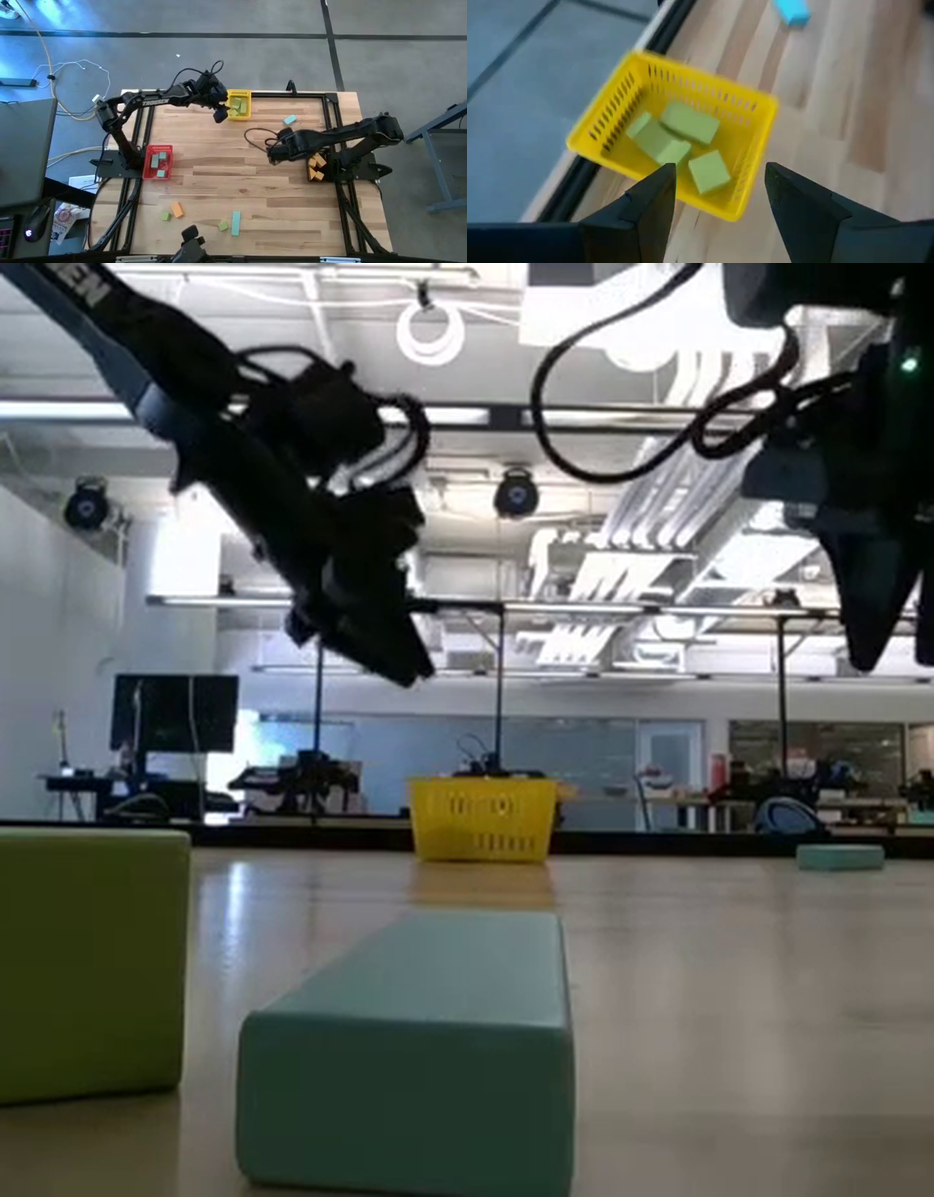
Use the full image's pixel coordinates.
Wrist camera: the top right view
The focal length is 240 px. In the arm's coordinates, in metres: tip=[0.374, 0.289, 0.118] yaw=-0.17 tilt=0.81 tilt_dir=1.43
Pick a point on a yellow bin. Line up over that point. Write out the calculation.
Yellow bin: pixel (748, 109)
Going straight down, the gripper lands at: (718, 204)
Offset right in the picture ≈ 0.034 m
Offset up in the picture ≈ 0.093 m
Picture right, in the arm's axes = (cos(yaw), sin(yaw)) = (cos(-0.17), sin(-0.17)) = (0.986, -0.169)
Picture up, in the arm's axes = (-sin(yaw), cos(yaw)) = (0.169, 0.986)
Move = offset right × picture right + offset up × picture up = 0.034 × (0.986, -0.169) + 0.093 × (0.169, 0.986) = (0.049, 0.086) m
Goal = tip + move = (0.374, 0.289) + (0.049, 0.086) = (0.423, 0.375) m
Distance to move = √(0.049² + 0.086²) = 0.099 m
Lined up before the move (within 0.02 m)? 0.099 ≥ 0.02, so no
